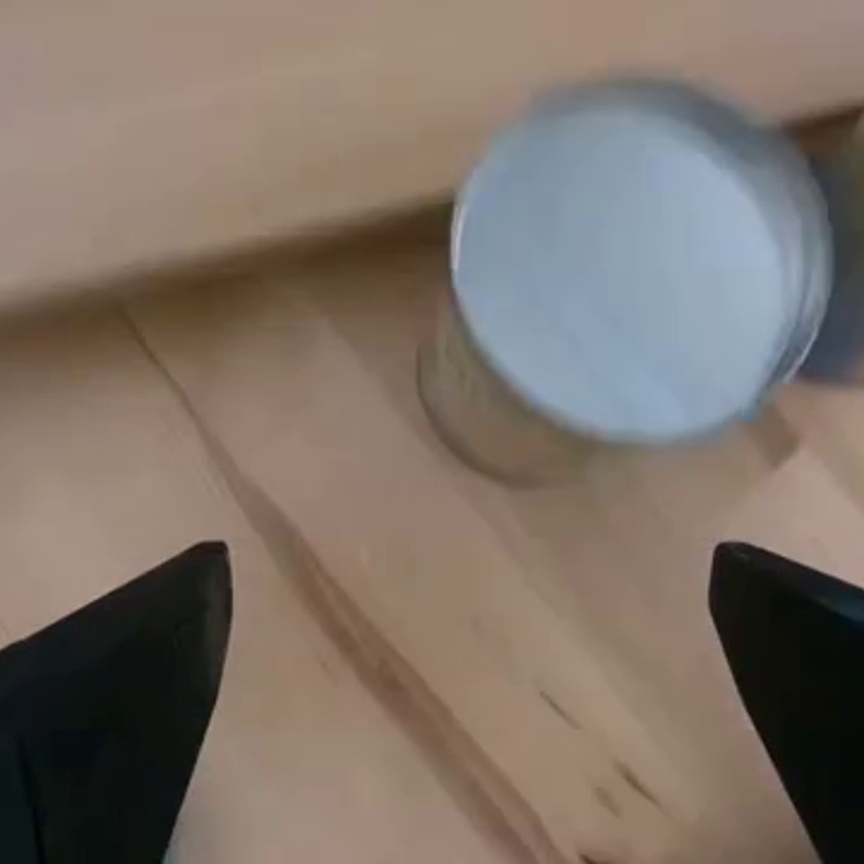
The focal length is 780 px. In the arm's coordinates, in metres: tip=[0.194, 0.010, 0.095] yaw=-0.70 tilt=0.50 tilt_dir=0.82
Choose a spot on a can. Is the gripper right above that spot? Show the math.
Can: pixel (642, 238)
Spot straight below the gripper: (435, 557)
Error right in the image: about 0.031 m
Error up in the image: about 0.058 m
Image right, in the arm's axes = (cos(yaw), sin(yaw)) = (cos(-0.70), sin(-0.70)) = (0.765, -0.644)
Image up, in the arm's axes = (-sin(yaw), cos(yaw)) = (0.644, 0.765)
Move = error right * image right + error up * image up = 0.031 * (0.765, -0.644) + 0.058 * (0.644, 0.765) = (0.061, 0.024) m
Goal = tip + move = (0.194, 0.010) + (0.061, 0.024) = (0.255, 0.034) m
Length of the move = sqrt(0.061^2 + 0.024^2) = 0.066 m
Lined up (within 0.02 m)? 0.066 >= 0.02, so no
